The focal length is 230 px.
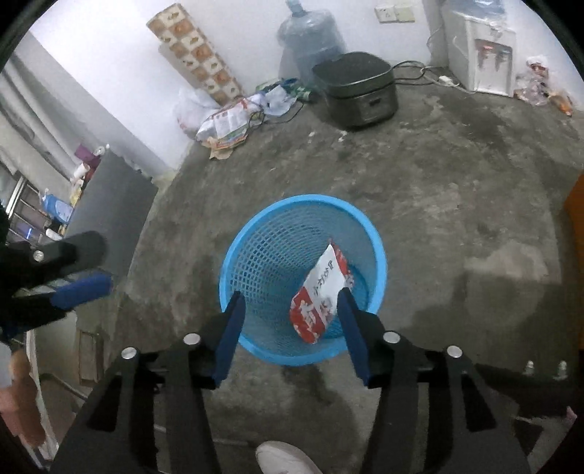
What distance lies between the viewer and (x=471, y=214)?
1.361ft

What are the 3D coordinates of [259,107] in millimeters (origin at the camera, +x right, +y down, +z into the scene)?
(-138, -616, 895)

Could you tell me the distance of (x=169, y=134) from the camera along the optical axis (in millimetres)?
1054

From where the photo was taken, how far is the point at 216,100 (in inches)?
42.84

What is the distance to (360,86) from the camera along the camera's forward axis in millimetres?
510

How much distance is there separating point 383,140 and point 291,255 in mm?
478

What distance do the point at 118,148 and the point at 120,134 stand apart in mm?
140

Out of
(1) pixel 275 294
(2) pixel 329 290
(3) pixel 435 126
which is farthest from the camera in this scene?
(3) pixel 435 126

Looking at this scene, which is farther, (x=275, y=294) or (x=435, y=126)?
(x=435, y=126)

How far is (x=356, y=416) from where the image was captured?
0.358 metres

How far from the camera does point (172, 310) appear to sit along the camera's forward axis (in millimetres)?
692

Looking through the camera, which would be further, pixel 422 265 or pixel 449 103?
pixel 449 103

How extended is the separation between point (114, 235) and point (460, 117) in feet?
5.172

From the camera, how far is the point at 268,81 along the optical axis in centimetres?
108.8

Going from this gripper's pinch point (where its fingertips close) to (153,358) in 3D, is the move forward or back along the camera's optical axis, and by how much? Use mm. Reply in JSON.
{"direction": "back", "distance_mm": 63}

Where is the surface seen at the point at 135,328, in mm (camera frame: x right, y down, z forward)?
(-670, 381, 754)

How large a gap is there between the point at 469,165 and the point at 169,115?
4.679 ft

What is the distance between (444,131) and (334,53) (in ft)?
1.867

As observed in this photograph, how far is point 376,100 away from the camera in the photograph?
55.3cm

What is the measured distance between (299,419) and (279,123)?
3.444 ft

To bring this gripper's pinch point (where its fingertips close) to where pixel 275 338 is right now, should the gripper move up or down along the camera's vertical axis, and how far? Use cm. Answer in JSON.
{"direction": "down", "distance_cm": 12.6}

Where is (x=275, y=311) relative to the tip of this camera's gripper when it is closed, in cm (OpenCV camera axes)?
(-2.9, 10.7, 30.9)

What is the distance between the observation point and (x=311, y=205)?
35.9cm

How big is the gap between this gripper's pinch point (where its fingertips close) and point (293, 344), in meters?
0.259

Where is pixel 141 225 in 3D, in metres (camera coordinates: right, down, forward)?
(-0.814, -0.083, 1.036)

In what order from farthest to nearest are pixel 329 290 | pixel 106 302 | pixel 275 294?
pixel 106 302
pixel 275 294
pixel 329 290
